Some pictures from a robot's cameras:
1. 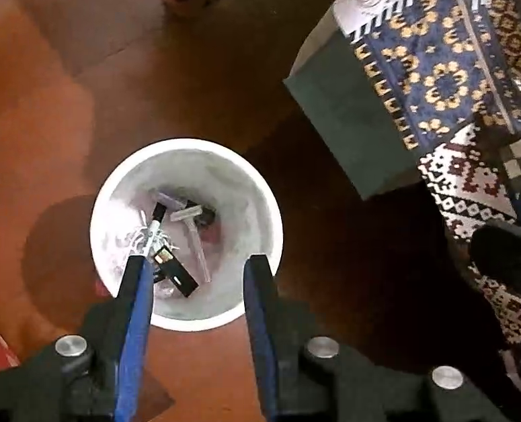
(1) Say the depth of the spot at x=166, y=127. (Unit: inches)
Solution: Approximately 23.0 in
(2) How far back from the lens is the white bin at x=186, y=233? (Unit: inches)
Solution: Approximately 21.4 in
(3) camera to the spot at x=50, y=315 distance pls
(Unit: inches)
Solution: Approximately 19.5 in
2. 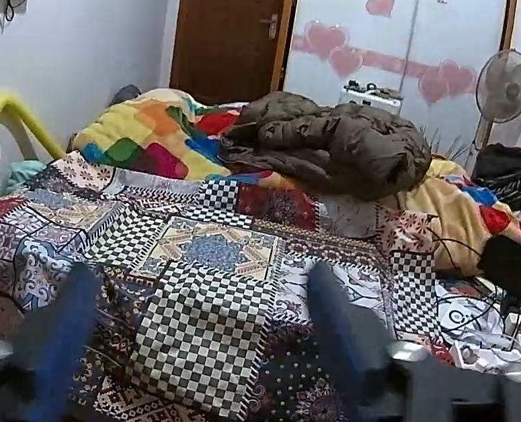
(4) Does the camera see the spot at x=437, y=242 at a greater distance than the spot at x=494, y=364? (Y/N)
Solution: Y
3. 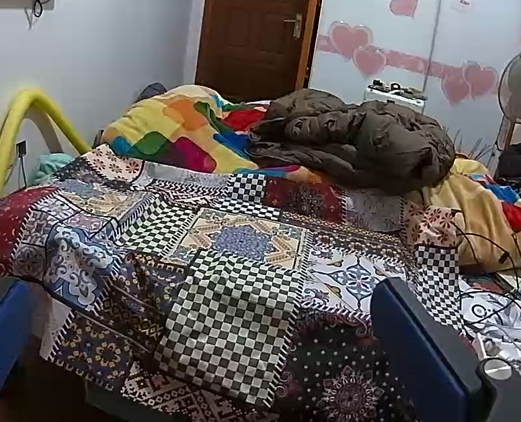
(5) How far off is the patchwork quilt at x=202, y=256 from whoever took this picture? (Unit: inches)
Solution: Approximately 28.6 in
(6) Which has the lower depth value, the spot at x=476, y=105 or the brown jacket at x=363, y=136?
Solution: The brown jacket at x=363, y=136
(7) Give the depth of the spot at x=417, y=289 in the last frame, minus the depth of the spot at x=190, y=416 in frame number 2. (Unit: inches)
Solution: 9.3 in
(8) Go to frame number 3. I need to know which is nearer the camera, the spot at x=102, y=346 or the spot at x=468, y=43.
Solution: The spot at x=102, y=346
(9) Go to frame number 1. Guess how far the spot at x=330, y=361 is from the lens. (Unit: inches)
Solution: Approximately 3.1 in
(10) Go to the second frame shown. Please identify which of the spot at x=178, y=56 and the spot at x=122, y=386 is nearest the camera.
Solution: The spot at x=122, y=386
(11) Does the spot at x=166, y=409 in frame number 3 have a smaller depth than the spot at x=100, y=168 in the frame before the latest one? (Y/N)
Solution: Y
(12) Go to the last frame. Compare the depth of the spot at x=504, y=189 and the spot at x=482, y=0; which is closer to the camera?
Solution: The spot at x=504, y=189
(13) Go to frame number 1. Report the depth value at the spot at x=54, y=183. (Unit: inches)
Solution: Approximately 20.4 in
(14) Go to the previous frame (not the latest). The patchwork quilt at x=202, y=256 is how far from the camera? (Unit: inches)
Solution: Approximately 29.8 in
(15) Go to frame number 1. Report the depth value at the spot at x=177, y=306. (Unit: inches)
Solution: Approximately 18.8 in
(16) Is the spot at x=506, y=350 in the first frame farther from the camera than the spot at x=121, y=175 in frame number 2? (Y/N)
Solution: N
